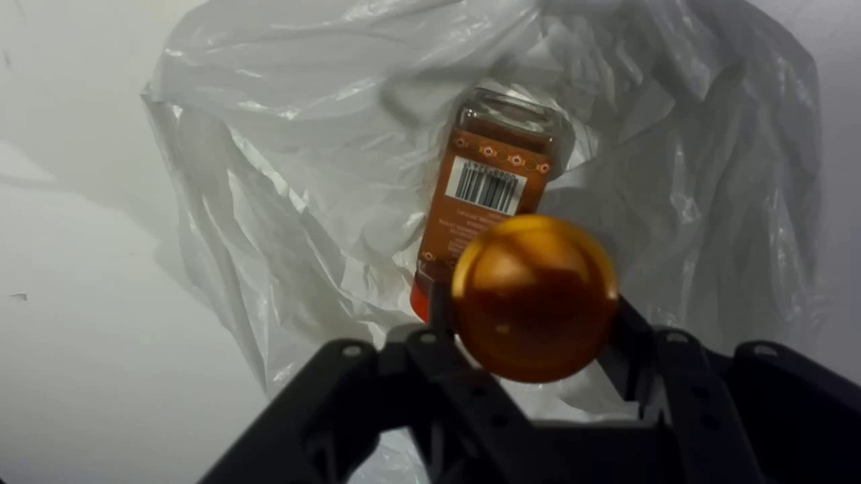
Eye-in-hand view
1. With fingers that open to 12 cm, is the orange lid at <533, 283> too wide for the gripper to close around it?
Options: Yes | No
No
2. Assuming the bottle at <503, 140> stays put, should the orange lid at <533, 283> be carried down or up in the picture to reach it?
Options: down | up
up
